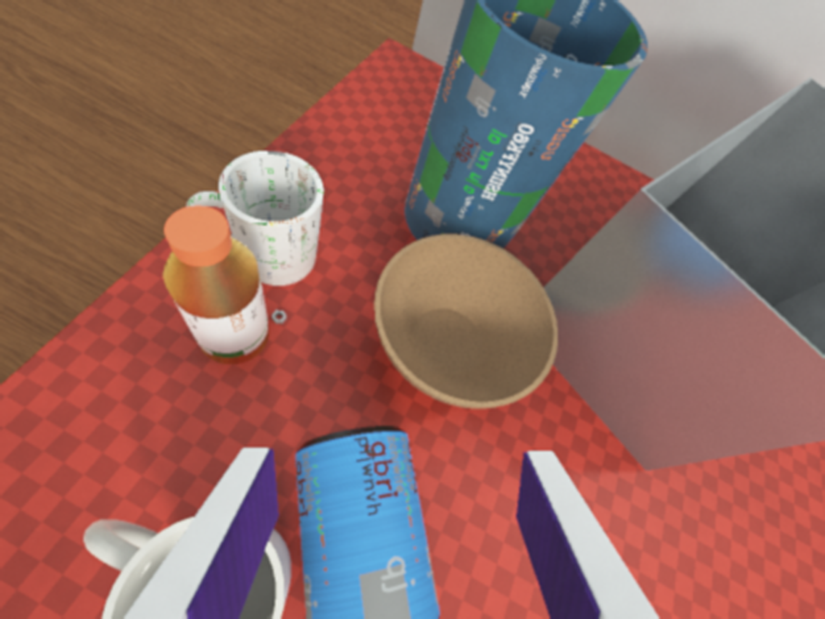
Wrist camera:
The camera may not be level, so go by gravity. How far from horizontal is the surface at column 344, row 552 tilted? Approximately 25 degrees
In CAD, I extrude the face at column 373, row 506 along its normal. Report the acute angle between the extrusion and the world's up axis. Approximately 4 degrees
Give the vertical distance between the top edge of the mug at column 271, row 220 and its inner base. Approximately 8.3 cm
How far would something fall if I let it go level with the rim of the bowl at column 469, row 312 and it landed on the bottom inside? Approximately 5.7 cm
